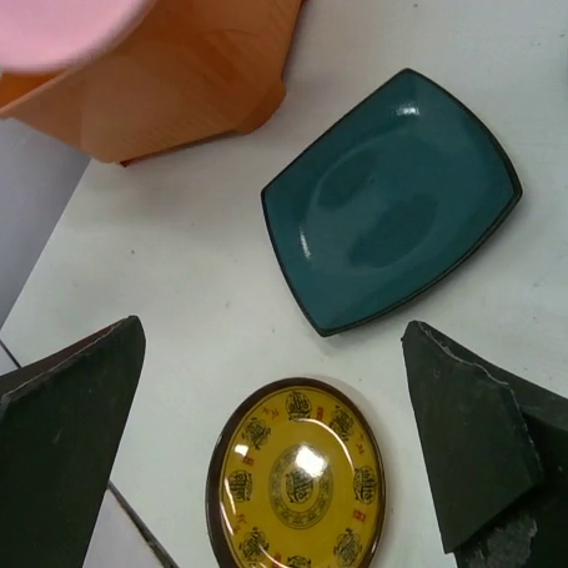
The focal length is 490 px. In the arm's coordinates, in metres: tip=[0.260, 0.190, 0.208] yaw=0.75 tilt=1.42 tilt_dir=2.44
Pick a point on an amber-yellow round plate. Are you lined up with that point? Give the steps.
Amber-yellow round plate: pixel (295, 477)
Going straight down, the gripper lands at: (478, 430)
Gap right in the picture ≈ -0.132 m
Gap up in the picture ≈ -0.019 m
Picture right, in the arm's axes = (cos(yaw), sin(yaw)) = (cos(0.75), sin(0.75)) = (0.732, 0.682)
Picture up, in the arm's axes = (-sin(yaw), cos(yaw)) = (-0.682, 0.732)
Move = gap right × picture right + gap up × picture up = -0.132 × (0.732, 0.682) + (-0.019) × (-0.682, 0.732) = (-0.084, -0.104) m
New position = tip + move = (0.260, 0.190) + (-0.084, -0.104) = (0.176, 0.086) m
Distance to move = √((-0.084)² + (-0.104)²) = 0.134 m
Lined up (within 0.02 m)? 0.134 ≥ 0.02, so no
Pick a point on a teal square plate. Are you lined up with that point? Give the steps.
Teal square plate: pixel (397, 194)
Going straight down, the gripper lands at: (478, 430)
Gap right in the picture ≈ -0.026 m
Gap up in the picture ≈ 0.173 m
Picture right, in the arm's axes = (cos(yaw), sin(yaw)) = (cos(0.75), sin(0.75)) = (0.732, 0.682)
Picture up, in the arm's axes = (-sin(yaw), cos(yaw)) = (-0.682, 0.732)
Move = gap right × picture right + gap up × picture up = -0.026 × (0.732, 0.682) + 0.173 × (-0.682, 0.732) = (-0.137, 0.109) m
New position = tip + move = (0.260, 0.190) + (-0.137, 0.109) = (0.123, 0.299) m
Distance to move = √((-0.137)² + 0.109²) = 0.175 m
Lined up (within 0.02 m)? 0.175 ≥ 0.02, so no
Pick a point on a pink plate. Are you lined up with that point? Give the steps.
Pink plate: pixel (20, 19)
Going straight down, the gripper lands at: (478, 430)
Gap right in the picture ≈ -0.177 m
Gap up in the picture ≈ 0.240 m
Picture right, in the arm's axes = (cos(yaw), sin(yaw)) = (cos(0.75), sin(0.75)) = (0.732, 0.682)
Picture up, in the arm's axes = (-sin(yaw), cos(yaw)) = (-0.682, 0.732)
Move = gap right × picture right + gap up × picture up = -0.177 × (0.732, 0.682) + 0.240 × (-0.682, 0.732) = (-0.293, 0.055) m
New position = tip + move = (0.260, 0.190) + (-0.293, 0.055) = (-0.033, 0.245) m
Distance to move = √((-0.293)² + 0.055²) = 0.298 m
Lined up (within 0.02 m)? 0.298 ≥ 0.02, so no
